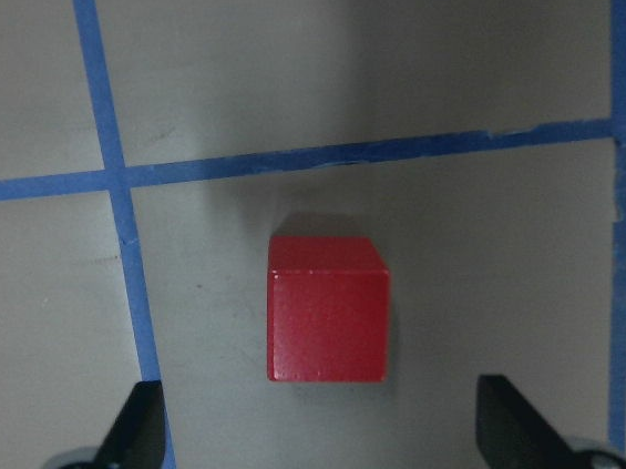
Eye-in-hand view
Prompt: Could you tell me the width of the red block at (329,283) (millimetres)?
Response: About 46 mm.

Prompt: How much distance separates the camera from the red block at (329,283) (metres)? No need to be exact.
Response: About 0.20 m.

